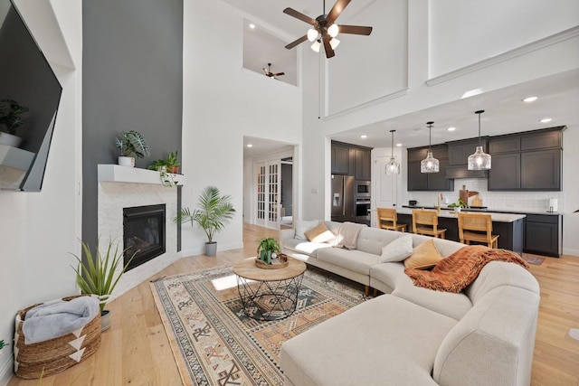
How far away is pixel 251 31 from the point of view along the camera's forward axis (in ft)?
19.2

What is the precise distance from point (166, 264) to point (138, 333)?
1.89 metres

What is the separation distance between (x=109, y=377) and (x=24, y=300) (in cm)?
98

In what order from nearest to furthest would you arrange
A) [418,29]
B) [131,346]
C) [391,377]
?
[391,377] < [131,346] < [418,29]

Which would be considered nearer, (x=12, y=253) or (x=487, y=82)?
(x=12, y=253)

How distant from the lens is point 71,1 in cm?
216

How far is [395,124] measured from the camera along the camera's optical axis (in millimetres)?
4387

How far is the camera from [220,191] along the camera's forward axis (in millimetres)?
4949

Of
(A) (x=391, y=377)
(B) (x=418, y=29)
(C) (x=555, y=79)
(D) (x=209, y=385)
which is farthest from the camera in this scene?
(B) (x=418, y=29)

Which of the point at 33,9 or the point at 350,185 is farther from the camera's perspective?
the point at 350,185

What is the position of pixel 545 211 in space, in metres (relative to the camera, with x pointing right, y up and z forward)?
(5.24, -0.39, 4.85)

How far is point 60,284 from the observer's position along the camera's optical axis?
218 centimetres

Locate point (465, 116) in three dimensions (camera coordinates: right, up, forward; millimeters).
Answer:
(2893, 1264, 3904)

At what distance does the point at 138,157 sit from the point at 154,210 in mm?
834

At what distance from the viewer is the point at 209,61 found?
480 centimetres

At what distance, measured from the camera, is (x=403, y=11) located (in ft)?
13.1

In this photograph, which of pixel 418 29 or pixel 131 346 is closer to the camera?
pixel 131 346

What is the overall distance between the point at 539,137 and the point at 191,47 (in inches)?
283

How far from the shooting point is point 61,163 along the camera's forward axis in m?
2.20

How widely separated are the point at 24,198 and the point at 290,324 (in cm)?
248

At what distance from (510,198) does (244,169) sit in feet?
25.7

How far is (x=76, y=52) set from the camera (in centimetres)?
232

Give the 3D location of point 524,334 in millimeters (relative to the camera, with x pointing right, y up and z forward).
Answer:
(995, -598, 1007)
